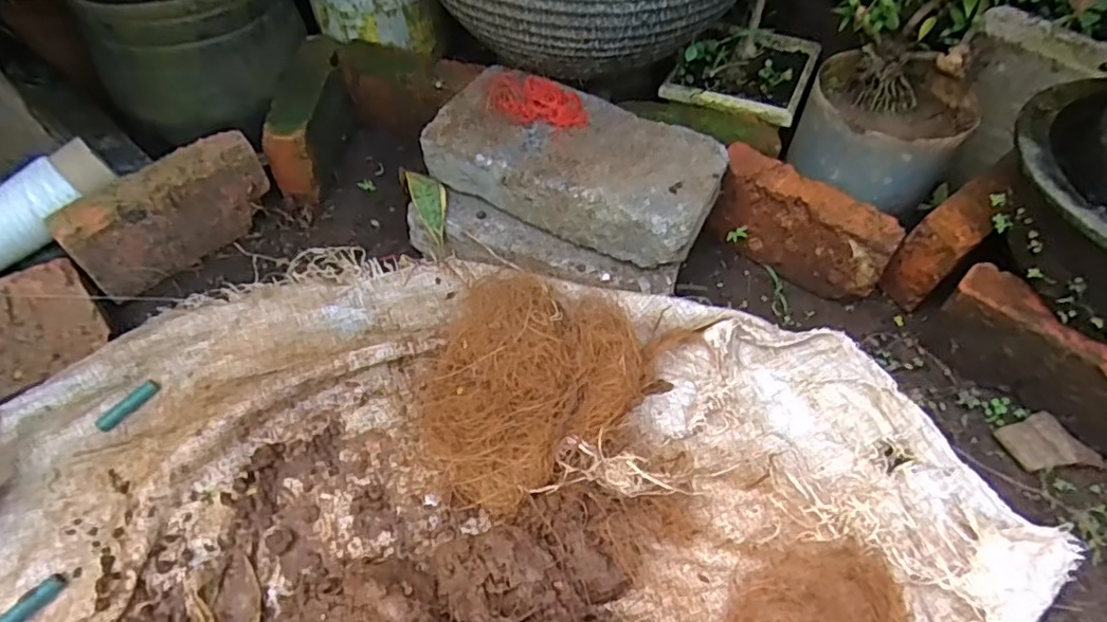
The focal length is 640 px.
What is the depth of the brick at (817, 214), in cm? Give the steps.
Edges: (721, 185), (886, 267)
True span ~ 19.5 cm
Span in the image = sqrt((886 - 721)**2 + (267 - 185)**2) = 184 px
Depth = focal length * true span / span in the image = 640 * 19.5 / 184 = 67.8 cm
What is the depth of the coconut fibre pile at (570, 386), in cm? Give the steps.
Edges: (588, 296), (496, 515)
True span ~ 21.6 cm
Span in the image = sqrt((588 - 496)**2 + (515 - 296)**2) = 238 px
Depth = focal length * true span / span in the image = 640 * 21.6 / 238 = 58.1 cm
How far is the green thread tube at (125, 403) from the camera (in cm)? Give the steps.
Edges: (98, 429), (157, 382)
True span ~ 7.2 cm
Span in the image = sqrt((157 - 98)**2 + (429 - 382)**2) = 75 px
Depth = focal length * true span / span in the image = 640 * 7.2 / 75 = 61.4 cm
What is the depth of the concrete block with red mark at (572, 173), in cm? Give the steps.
Edges: (433, 118), (707, 216)
True span ~ 29.8 cm
Span in the image = sqrt((707 - 433)**2 + (216 - 118)**2) = 291 px
Depth = focal length * true span / span in the image = 640 * 29.8 / 291 = 65.5 cm
